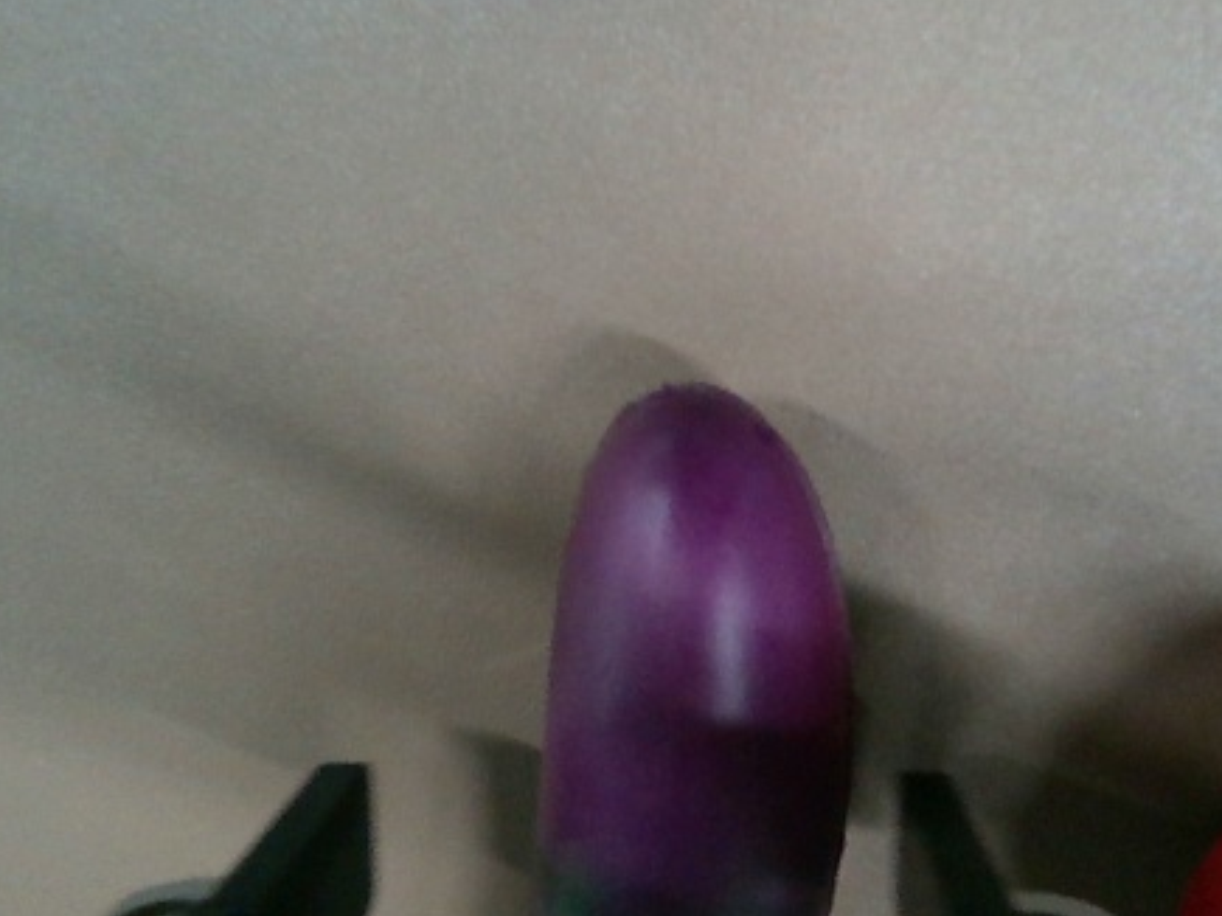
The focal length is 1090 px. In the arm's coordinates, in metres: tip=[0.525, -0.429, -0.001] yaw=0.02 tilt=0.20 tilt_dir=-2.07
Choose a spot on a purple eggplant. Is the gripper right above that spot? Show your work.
Purple eggplant: pixel (700, 684)
Spot straight below the gripper: (634, 850)
Offset right in the image ≈ 0.014 m
Offset up in the image ≈ 0.045 m
Image right, in the arm's axes = (cos(yaw), sin(yaw)) = (cos(0.02), sin(0.02)) = (1.000, 0.020)
Image up, in the arm's axes = (-sin(yaw), cos(yaw)) = (-0.020, 1.000)
Move = offset right × image right + offset up × image up = 0.014 × (1.000, 0.020) + 0.045 × (-0.020, 1.000) = (0.013, 0.045) m
Target = tip + move = (0.525, -0.429) + (0.013, 0.045) = (0.538, -0.384) m
Distance to move = √(0.013² + 0.045²) = 0.047 m
Lined up (within 0.02 m)? 0.047 ≥ 0.02, so no
